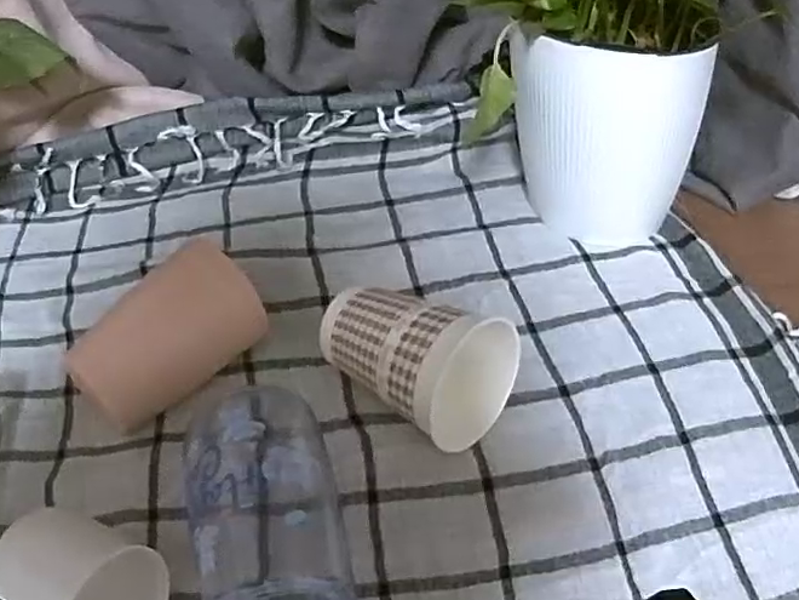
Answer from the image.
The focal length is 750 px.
which one is shorter in length in real life, the white cup at (87,592) or the white pot at (605,121)? white cup
Would moving the white potted plant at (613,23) left or right bring it to the horizontal centre of the image? left
To head to the white pot at (605,121), should the white potted plant move down or up in the image? down
Would carrying the white cup at (87,592) to the white potted plant move it farther from the camera or closer to the camera? farther
In this gripper camera view, is the checked paper cup at (437,363) narrow enough to fit between fingers that open to 11 cm? True or false? true
If you use the checked paper cup at (437,363) as a reference, is the white pot at (605,121) on the left or the right in the photo? right
If the robot picked up the white cup at (87,592), would it need to carry it left or right to reach the checked paper cup at (437,363)? right
